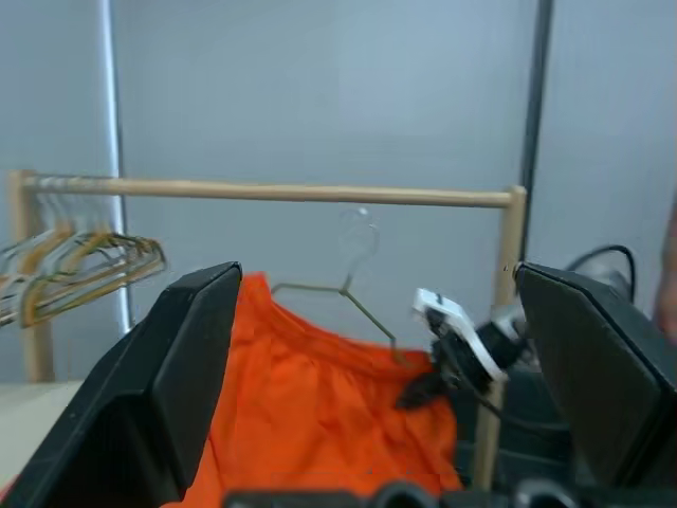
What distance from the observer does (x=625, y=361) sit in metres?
0.066

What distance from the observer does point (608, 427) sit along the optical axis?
7.1cm

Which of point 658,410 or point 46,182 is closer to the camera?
point 658,410

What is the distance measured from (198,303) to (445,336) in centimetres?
38.7

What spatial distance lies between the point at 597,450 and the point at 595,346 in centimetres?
1.9

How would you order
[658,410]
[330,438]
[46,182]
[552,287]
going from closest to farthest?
[658,410] < [552,287] < [330,438] < [46,182]

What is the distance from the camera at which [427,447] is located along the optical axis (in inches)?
18.35

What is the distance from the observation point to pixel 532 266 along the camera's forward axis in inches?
4.02

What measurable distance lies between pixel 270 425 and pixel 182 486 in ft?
1.461

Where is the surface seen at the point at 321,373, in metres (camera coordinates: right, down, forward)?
(-0.022, 0.155, 0.539)

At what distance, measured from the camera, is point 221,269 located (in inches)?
3.66

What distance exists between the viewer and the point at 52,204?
69.9cm

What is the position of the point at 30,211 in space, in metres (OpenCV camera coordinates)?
(-0.512, -0.069, 0.689)

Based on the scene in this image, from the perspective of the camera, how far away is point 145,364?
0.064 m

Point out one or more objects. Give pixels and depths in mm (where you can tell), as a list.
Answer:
- shorts (317, 422): 495 mm
- wire hanger (346, 290)

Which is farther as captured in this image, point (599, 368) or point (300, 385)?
point (300, 385)

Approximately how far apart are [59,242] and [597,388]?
795 millimetres

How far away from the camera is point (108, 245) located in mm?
759
